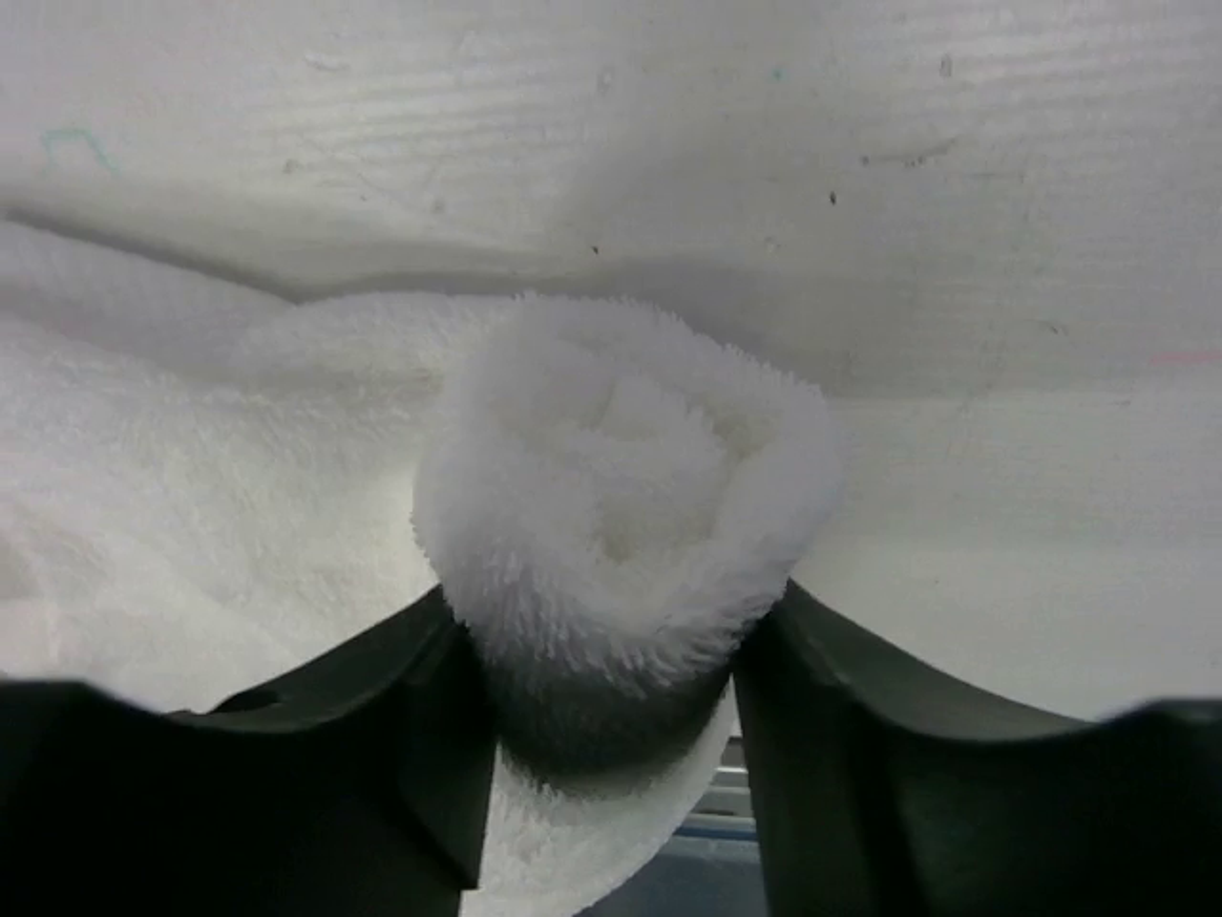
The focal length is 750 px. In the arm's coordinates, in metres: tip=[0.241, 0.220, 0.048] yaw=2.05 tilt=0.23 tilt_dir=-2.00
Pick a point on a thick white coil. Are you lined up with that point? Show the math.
Thick white coil: pixel (623, 507)
Where the gripper would land: (619, 560)
Gap right in the image ≈ 0.003 m
Gap up in the image ≈ 0.027 m
Image right, in the arm's axes = (cos(yaw), sin(yaw)) = (cos(2.05), sin(2.05)) = (-0.461, 0.887)
Image up, in the arm's axes = (-sin(yaw), cos(yaw)) = (-0.887, -0.461)
Move = gap right · image right + gap up · image up = 0.003 · (-0.461, 0.887) + 0.027 · (-0.887, -0.461) = (-0.025, -0.010) m
Target = tip + move = (0.241, 0.220) + (-0.025, -0.010) = (0.216, 0.210) m
Distance to move = √((-0.025)² + (-0.010)²) = 0.027 m
Lined up (within 0.02 m)? 0.027 ≥ 0.02, so no
